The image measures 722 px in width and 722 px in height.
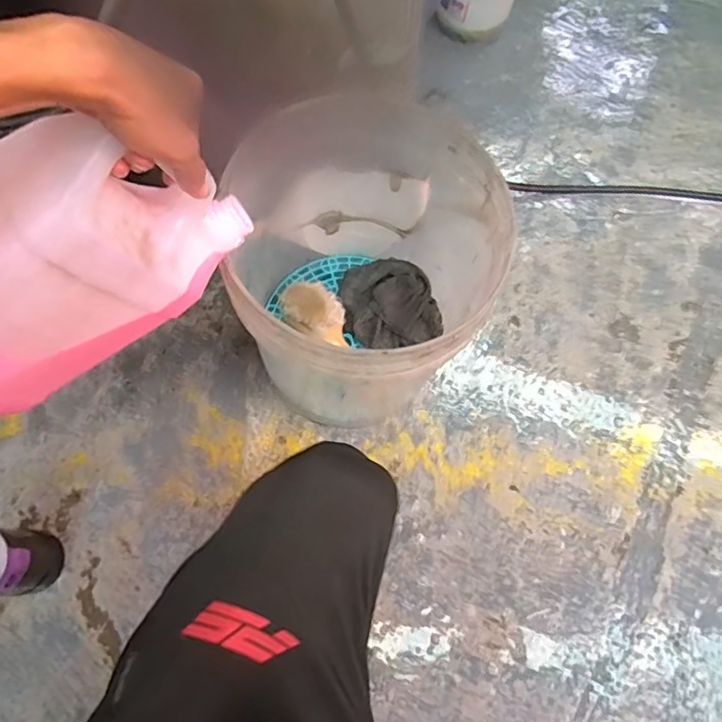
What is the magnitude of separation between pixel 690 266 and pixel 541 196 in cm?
29.3

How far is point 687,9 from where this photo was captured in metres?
1.263

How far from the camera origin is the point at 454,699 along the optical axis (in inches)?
29.33

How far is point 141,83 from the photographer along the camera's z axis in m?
0.316

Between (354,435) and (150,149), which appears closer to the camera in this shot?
(150,149)

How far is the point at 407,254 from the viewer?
2.779ft

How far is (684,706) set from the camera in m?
0.760

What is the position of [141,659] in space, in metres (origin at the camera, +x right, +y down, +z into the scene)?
(-0.175, 0.238, 0.447)

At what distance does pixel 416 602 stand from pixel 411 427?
0.818 ft

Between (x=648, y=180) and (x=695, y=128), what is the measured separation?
0.613 ft

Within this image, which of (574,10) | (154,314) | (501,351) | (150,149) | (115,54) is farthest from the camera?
(574,10)

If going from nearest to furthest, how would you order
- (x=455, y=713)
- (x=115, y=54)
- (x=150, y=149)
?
1. (x=115, y=54)
2. (x=150, y=149)
3. (x=455, y=713)

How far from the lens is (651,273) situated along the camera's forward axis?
1003mm

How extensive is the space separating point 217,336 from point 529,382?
50.7cm

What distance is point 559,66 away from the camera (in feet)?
3.826

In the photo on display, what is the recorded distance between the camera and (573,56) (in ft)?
3.884

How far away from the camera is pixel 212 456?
0.836m

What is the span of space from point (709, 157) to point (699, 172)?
0.177ft

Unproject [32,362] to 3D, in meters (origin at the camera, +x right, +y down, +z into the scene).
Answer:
(-0.256, 0.001, 0.437)

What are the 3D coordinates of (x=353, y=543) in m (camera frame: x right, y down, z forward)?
(-0.006, 0.149, 0.460)

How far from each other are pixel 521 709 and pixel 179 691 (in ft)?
1.733

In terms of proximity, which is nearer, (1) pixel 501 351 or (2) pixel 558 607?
(2) pixel 558 607

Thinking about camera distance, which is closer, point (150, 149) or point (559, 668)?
point (150, 149)
